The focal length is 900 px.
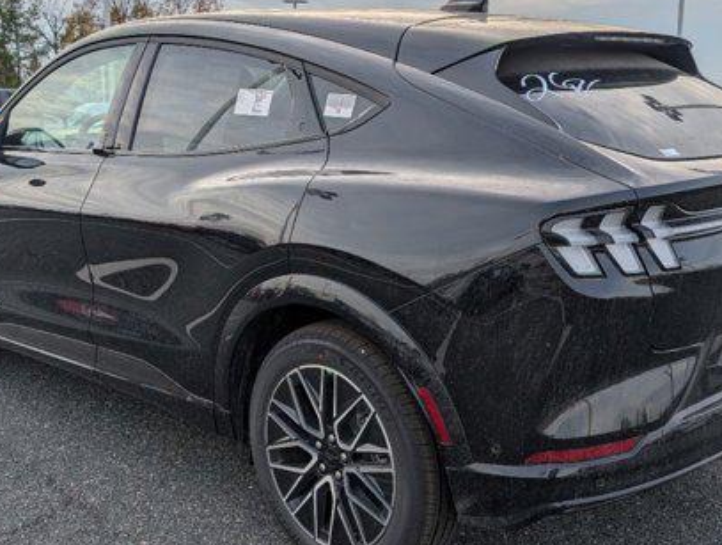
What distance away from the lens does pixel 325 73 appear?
8.93 feet

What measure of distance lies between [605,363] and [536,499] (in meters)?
0.38

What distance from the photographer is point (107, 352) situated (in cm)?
330

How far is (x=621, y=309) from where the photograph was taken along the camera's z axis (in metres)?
2.09

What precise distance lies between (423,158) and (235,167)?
0.69m

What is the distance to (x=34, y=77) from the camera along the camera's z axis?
3.98m

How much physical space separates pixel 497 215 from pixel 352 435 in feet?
2.57

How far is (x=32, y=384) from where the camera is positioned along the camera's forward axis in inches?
170

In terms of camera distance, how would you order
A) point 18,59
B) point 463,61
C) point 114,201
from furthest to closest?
1. point 18,59
2. point 114,201
3. point 463,61

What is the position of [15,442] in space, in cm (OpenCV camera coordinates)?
(-138, 68, 364)

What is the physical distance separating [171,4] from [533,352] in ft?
163

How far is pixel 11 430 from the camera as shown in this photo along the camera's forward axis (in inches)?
148

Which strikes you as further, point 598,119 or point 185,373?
point 185,373

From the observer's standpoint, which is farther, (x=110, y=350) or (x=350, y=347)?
(x=110, y=350)

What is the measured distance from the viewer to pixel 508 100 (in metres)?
2.45

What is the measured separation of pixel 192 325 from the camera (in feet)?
9.55

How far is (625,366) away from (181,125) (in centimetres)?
173

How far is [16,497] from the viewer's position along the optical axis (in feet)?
10.4

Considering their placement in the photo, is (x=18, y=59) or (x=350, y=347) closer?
(x=350, y=347)

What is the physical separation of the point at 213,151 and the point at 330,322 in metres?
0.76

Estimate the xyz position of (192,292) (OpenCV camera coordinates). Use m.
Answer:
(-0.53, 0.06, 2.89)

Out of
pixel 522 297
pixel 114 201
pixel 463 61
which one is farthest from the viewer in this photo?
pixel 114 201

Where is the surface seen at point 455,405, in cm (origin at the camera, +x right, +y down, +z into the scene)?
(23, 33, 224)
